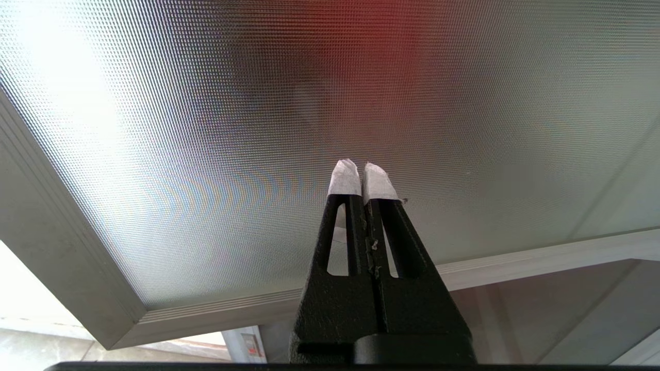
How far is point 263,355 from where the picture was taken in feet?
1.998

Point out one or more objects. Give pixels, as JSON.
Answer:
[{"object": "textured glass panel", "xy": [309, 103]}]

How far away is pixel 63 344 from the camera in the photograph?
3.662 feet

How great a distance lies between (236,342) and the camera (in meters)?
0.589
